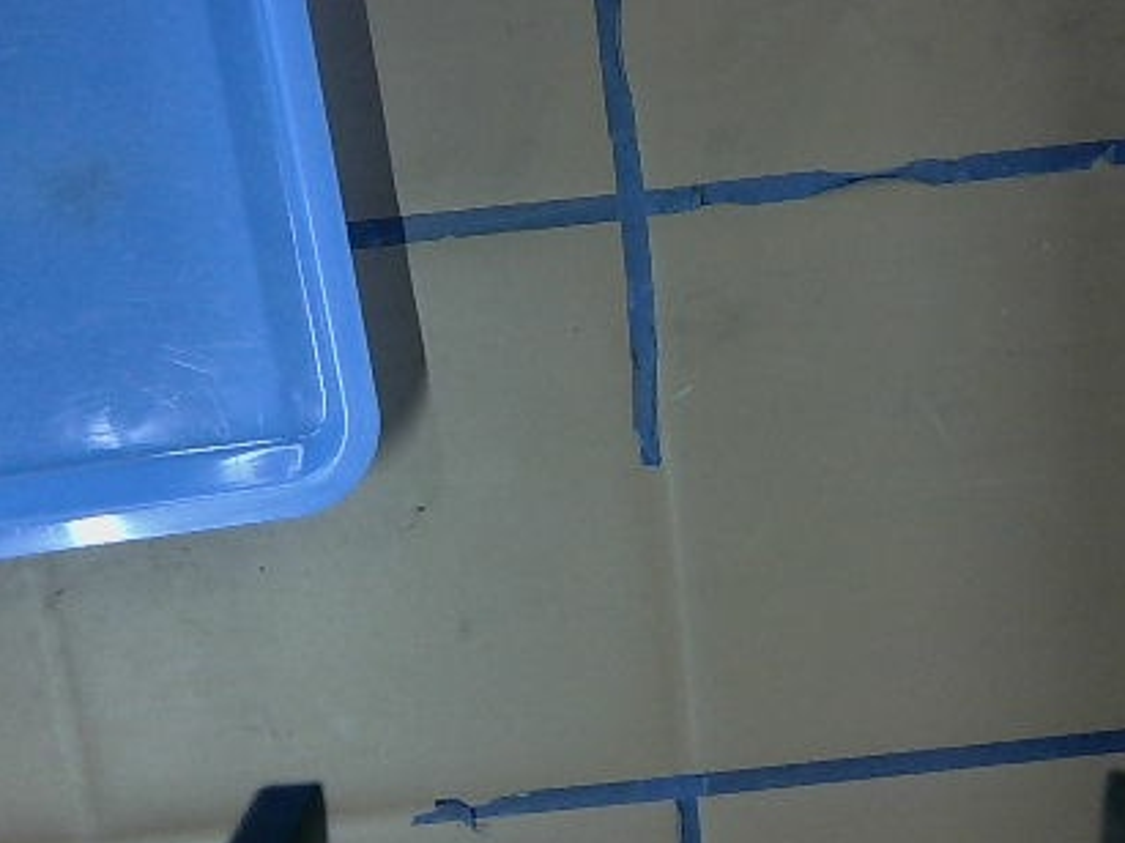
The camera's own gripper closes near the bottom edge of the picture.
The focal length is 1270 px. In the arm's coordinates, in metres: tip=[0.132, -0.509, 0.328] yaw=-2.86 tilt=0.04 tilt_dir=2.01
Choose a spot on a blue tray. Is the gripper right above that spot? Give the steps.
Blue tray: at (45, 299)
Going straight down, the gripper lands at: (642, 387)
Gap right in the image ≈ -0.224 m
Gap up in the image ≈ 0.039 m
Image right, in the arm's axes = (cos(yaw), sin(yaw)) = (cos(-2.86), sin(-2.86)) = (-0.961, -0.278)
Image up, in the arm's axes = (-sin(yaw), cos(yaw)) = (0.278, -0.961)
Move = gap right × image right + gap up × image up = -0.224 × (-0.961, -0.278) + 0.039 × (0.278, -0.961) = (0.226, 0.025) m
New position = tip + move = (0.132, -0.509) + (0.226, 0.025) = (0.358, -0.484) m
Distance to move = √(0.226² + 0.025²) = 0.227 m
Lined up (within 0.02 m)? 0.227 ≥ 0.02, so no
